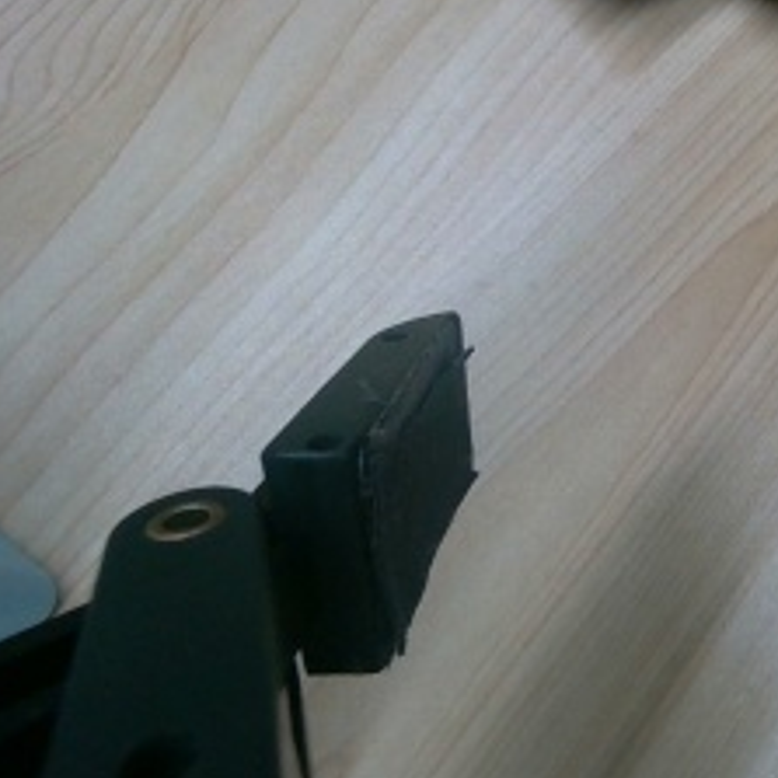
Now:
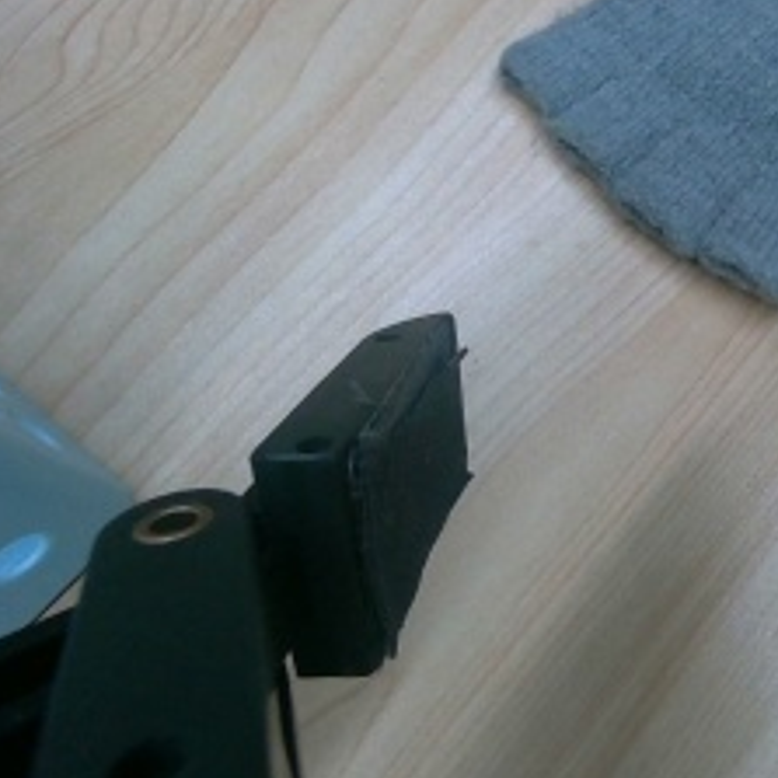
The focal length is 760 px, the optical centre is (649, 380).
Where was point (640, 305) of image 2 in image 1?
[596, 346]
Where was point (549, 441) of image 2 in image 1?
[503, 498]
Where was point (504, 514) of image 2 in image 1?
[457, 580]
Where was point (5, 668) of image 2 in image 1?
on the gripper
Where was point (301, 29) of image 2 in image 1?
[229, 63]
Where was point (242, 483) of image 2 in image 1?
hidden
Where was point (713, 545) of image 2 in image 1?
[679, 602]
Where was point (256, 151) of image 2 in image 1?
[183, 198]
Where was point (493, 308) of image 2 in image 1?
hidden
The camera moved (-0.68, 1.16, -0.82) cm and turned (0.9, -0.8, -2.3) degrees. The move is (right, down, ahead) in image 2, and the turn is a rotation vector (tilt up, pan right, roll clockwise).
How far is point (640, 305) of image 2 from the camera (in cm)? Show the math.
Same point in image 1: (596, 346)
Lens distortion: small
Corrected for the turn = (596, 346) rotated by (-0.9, 0.8, 2.3) degrees = (608, 356)
Shift in y = 356 - 305 = 51 px
Pixels from centre = 356 - 380 = -24 px
Depth = (focal length · move down - pixels from centre · move ahead) / shift = (760 · 1.16 - (-24) · (-0.82)) / 51 = (881.6 - 19.68) / 51 = 861.92 / 51 = 16.9 cm
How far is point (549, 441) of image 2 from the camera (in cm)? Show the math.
Same point in image 1: (503, 498)
Lens distortion: small
Corrected for the turn = (503, 498) rotated by (-0.9, 0.8, 2.3) degrees = (509, 504)
Shift in y = 504 - 441 = 63 px
Pixels from centre = 504 - 380 = 124 px
Depth = (focal length · move down - pixels from centre · move ahead) / shift = (760 · 1.16 - 124 · (-0.82)) / 63 = (881.6 - (-101.68)) / 63 = 983.28 / 63 = 15.6 cm
